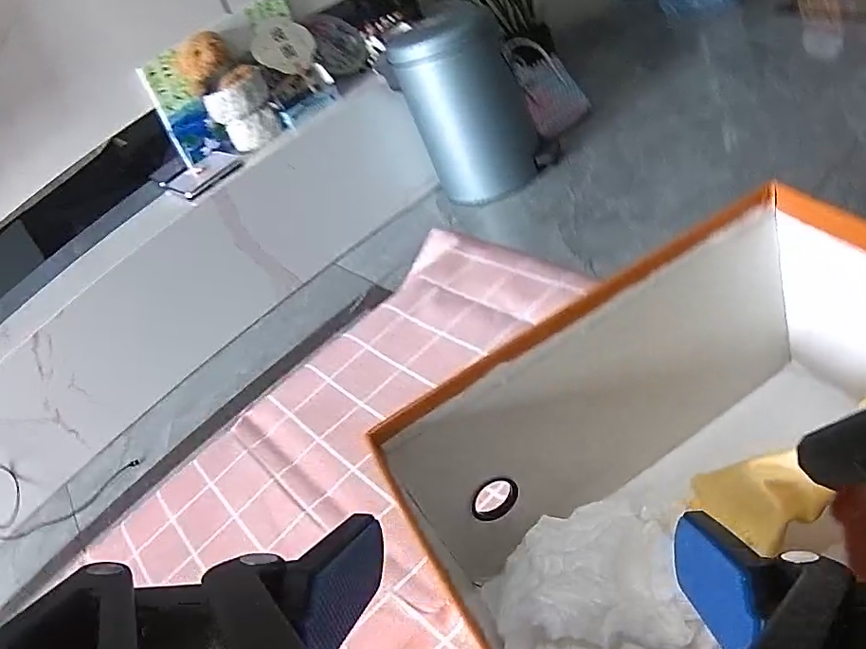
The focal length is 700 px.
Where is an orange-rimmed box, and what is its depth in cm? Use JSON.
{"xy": [764, 322], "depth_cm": 32.5}
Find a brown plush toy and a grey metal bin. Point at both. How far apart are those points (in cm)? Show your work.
Brown plush toy: at (201, 57), depth ≈ 131.8 cm
Grey metal bin: at (459, 87), depth ≈ 136.8 cm
Offset in the image plane ≈ 58.1 cm
Depth offset = 136.8 - 131.8 = 5.0 cm
Distance = sqrt(offset in the image plane^2 + depth offset^2) = sqrt(58.1^2 + 5.0^2) = 58.3 cm
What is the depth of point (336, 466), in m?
0.394
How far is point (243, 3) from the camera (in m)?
1.423
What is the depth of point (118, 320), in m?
1.254
